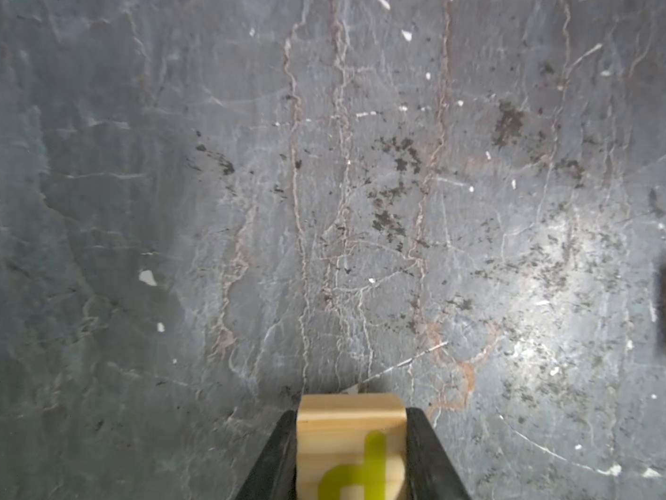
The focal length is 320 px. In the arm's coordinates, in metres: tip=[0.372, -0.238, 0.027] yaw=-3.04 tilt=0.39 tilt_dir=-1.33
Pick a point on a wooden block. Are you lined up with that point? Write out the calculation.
Wooden block: pixel (350, 473)
Where the gripper would land: (353, 432)
Offset right in the picture ≈ 0.000 m
Offset up in the picture ≈ -0.001 m
Picture right, in the arm's axes = (cos(yaw), sin(yaw)) = (cos(-3.04), sin(-3.04)) = (-0.995, -0.101)
Picture up, in the arm's axes = (-sin(yaw), cos(yaw)) = (0.101, -0.995)
Move = offset right · picture right + offset up · picture up = 0.000 · (-0.995, -0.101) + (-0.001) · (0.101, -0.995) = (0.000, 0.001) m
New position = tip + move = (0.372, -0.238) + (0.000, 0.001) = (0.372, -0.237) m
Distance to move = √(0.000² + 0.001²) = 0.001 m
Lined up (within 0.02 m)? 0.001 < 0.02, so yes
